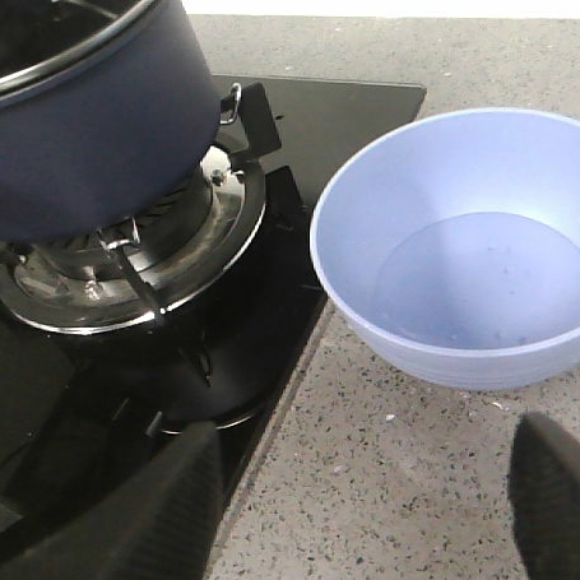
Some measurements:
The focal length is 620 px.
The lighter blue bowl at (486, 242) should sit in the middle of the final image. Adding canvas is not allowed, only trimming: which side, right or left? Left
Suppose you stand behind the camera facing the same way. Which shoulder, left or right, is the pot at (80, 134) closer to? Left
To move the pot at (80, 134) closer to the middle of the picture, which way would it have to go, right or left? Right
